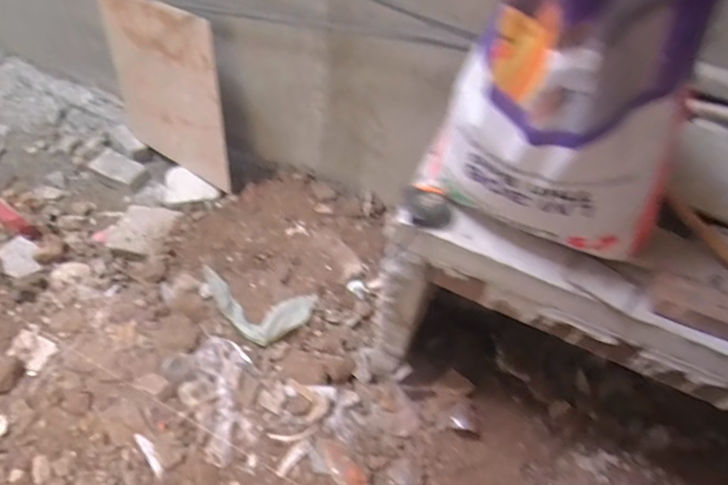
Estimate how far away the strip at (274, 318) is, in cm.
146.9
